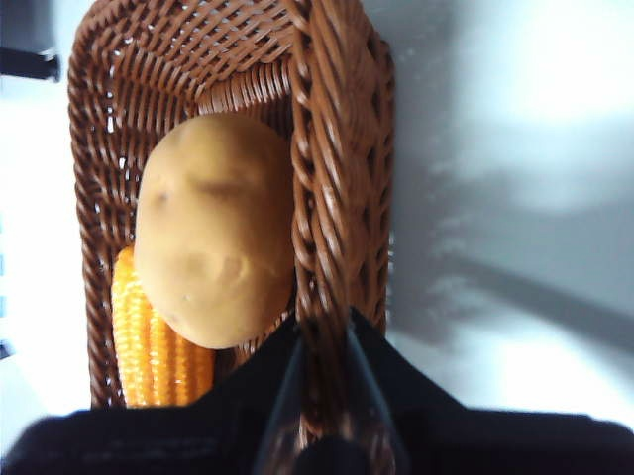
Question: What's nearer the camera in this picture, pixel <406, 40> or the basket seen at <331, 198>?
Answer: basket seen at <331, 198>

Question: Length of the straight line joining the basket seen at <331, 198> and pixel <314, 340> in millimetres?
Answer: 37

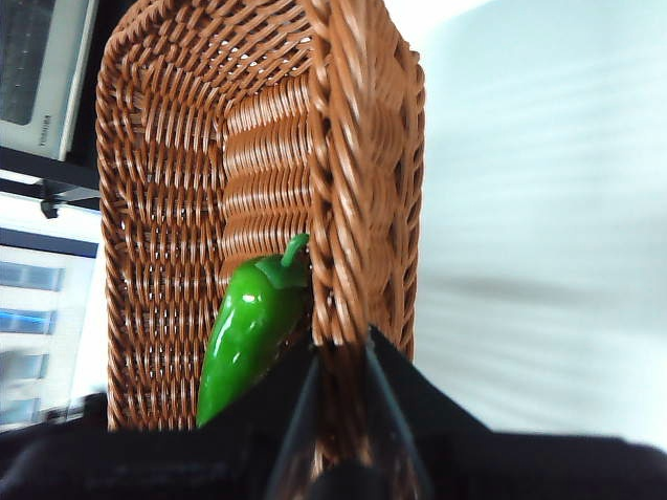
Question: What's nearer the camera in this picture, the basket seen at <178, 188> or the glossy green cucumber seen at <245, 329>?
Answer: glossy green cucumber

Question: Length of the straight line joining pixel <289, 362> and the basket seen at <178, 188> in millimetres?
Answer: 185

